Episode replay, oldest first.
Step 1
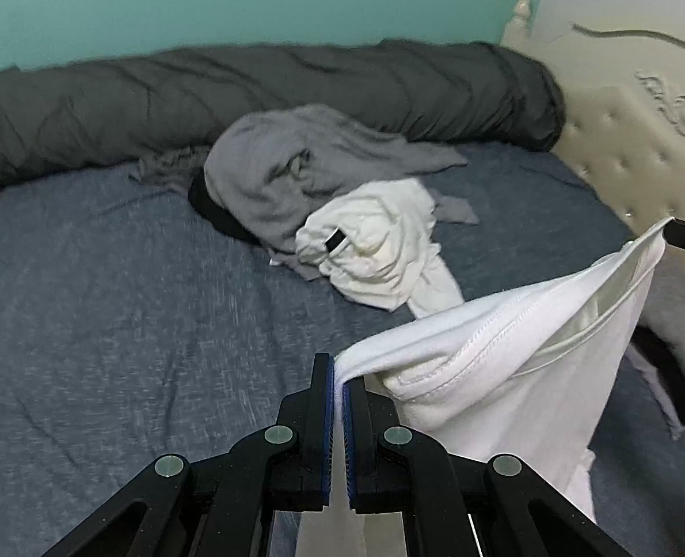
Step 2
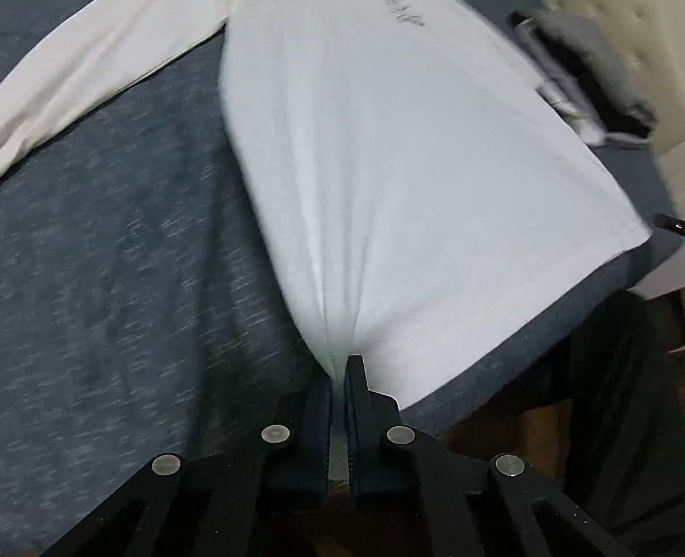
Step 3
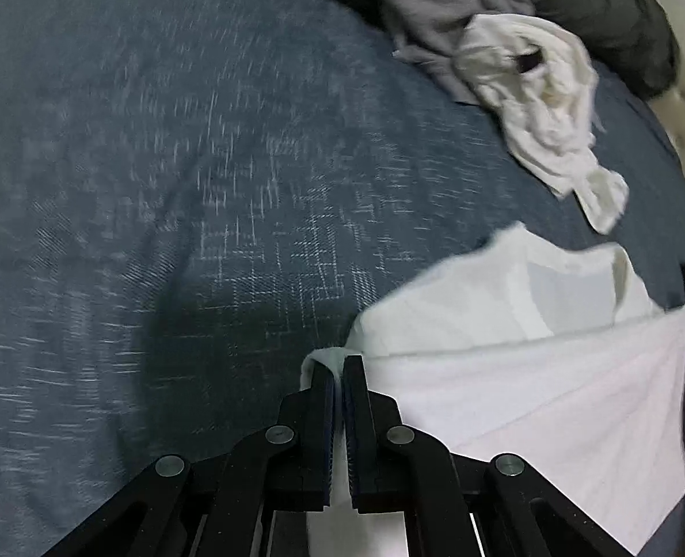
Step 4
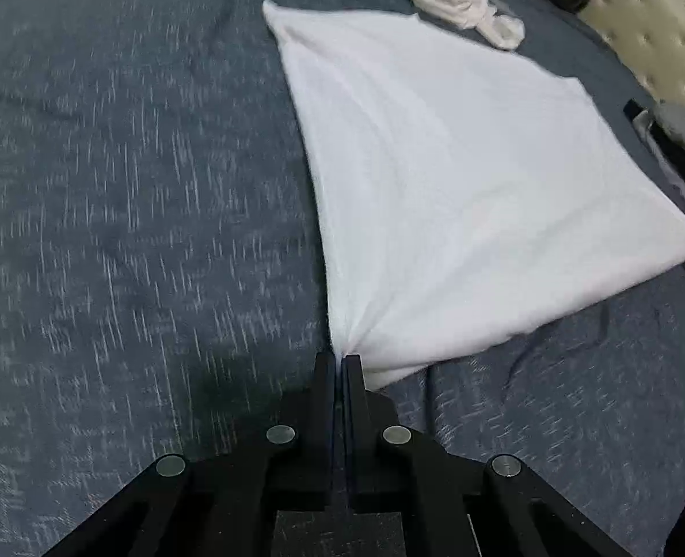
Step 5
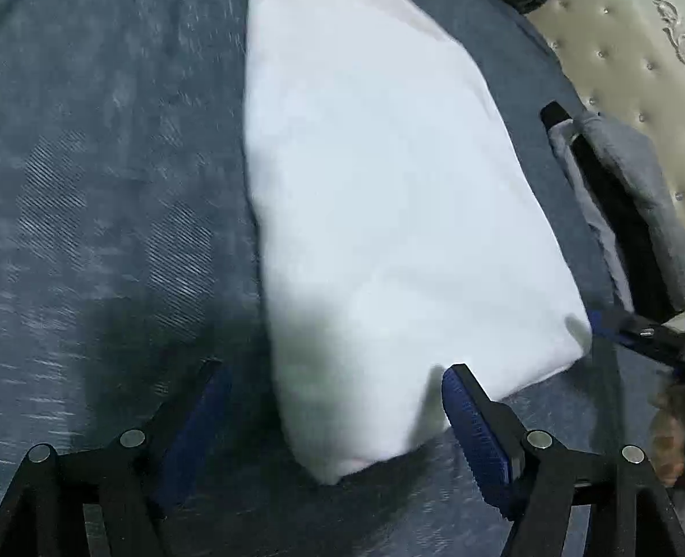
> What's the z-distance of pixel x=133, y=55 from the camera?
Relative to the camera, pixel x=133, y=55 sits at a depth of 12.6 centimeters.
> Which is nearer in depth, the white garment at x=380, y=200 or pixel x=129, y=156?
Out of the white garment at x=380, y=200 and pixel x=129, y=156, closest to the camera is pixel x=129, y=156.
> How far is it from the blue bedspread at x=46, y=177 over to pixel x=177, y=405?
The estimated distance from pixel x=177, y=405 to the blue bedspread at x=46, y=177 is 10.2 centimeters.
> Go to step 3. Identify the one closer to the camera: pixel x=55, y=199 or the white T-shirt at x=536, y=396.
Comparing pixel x=55, y=199 and the white T-shirt at x=536, y=396, the smaller distance from the camera belongs to pixel x=55, y=199.
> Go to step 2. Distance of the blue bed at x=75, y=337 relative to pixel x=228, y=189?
As the crow flies, pixel x=228, y=189 to the blue bed at x=75, y=337 is 15.3 centimeters.
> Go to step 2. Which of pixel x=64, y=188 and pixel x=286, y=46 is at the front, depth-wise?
Between pixel x=64, y=188 and pixel x=286, y=46, the one closer to the camera is pixel x=64, y=188.
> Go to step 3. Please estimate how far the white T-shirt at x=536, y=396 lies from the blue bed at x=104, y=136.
The 3D distance between the white T-shirt at x=536, y=396 and the blue bed at x=104, y=136 comes to 28.6 centimeters.
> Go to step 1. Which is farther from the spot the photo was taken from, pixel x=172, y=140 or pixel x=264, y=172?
Of the pair pixel x=172, y=140 and pixel x=264, y=172, the one farther out is pixel x=172, y=140.
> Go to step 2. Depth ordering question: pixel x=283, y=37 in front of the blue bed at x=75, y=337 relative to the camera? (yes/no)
no
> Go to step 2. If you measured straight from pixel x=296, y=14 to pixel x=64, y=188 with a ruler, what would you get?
The vector from pixel x=296, y=14 to pixel x=64, y=188 has a length of 32.2 centimeters.
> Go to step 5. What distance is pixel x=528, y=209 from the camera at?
Measured from the camera, pixel x=528, y=209 is 23.4 centimeters away.
